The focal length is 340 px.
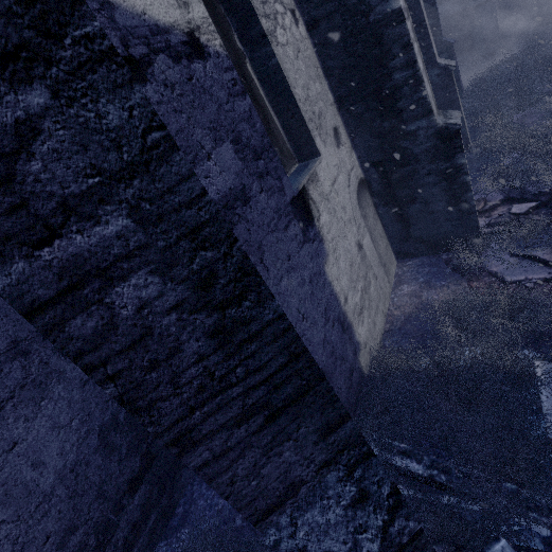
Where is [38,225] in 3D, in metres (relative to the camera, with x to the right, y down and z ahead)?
(-0.63, -0.14, 0.91)

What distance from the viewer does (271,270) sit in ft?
10.2

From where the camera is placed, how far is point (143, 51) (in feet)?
7.30

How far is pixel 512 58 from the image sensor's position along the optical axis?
1203 cm

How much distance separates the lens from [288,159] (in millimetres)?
4300

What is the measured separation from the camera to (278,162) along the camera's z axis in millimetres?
3443

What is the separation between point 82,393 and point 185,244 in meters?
3.70

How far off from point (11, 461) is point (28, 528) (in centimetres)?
66

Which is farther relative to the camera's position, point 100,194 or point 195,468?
point 195,468

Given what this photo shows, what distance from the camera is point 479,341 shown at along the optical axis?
14.2 ft

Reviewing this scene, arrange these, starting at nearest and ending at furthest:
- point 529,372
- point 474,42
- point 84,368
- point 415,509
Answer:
point 84,368 → point 415,509 → point 529,372 → point 474,42

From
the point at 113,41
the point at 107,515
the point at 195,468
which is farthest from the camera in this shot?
the point at 107,515

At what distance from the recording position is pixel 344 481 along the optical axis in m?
1.59

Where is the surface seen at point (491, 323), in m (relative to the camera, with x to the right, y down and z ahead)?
(2.81, 0.61, 4.42)

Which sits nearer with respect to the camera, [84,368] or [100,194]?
[100,194]

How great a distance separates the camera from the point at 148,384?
1.16m

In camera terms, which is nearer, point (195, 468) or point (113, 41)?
point (195, 468)

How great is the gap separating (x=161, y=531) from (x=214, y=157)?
4.61 metres

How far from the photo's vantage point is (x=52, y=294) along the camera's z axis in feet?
3.20

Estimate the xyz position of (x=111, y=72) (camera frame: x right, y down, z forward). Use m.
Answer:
(-0.43, -0.53, 0.86)

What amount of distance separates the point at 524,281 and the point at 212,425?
506 centimetres

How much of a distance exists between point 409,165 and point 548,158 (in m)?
2.82

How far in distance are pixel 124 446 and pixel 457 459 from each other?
12.1ft
